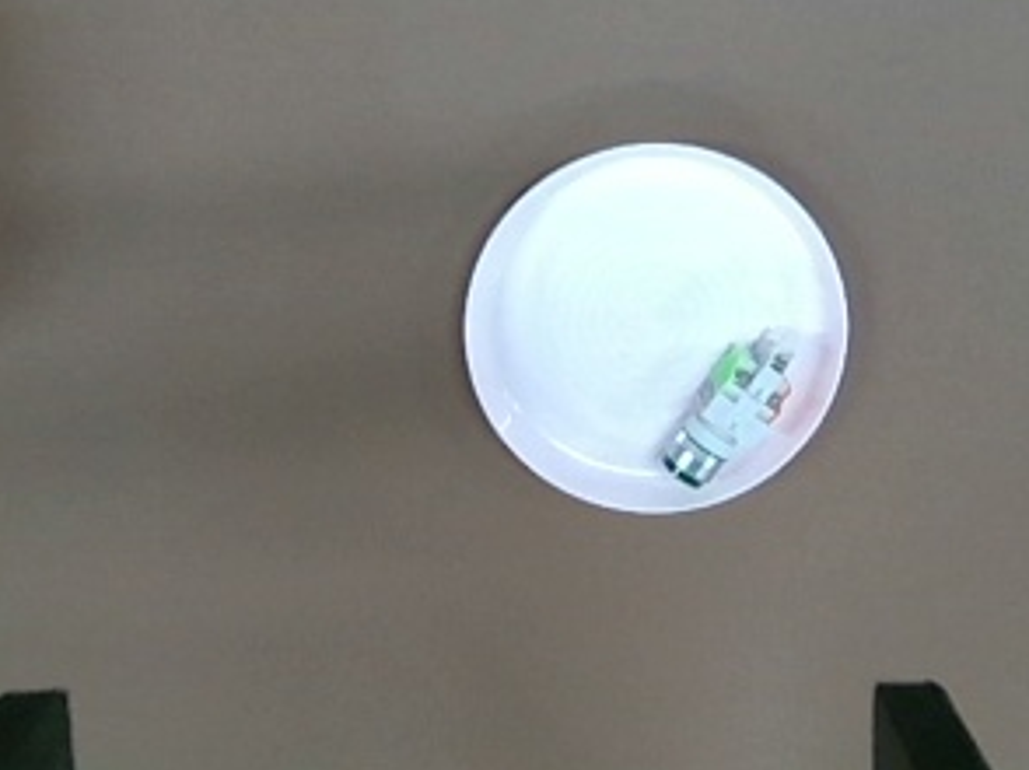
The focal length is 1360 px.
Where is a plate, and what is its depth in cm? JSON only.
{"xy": [645, 257], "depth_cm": 65.9}
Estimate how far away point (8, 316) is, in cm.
67.8
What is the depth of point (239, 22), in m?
0.65
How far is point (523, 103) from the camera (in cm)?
65.1
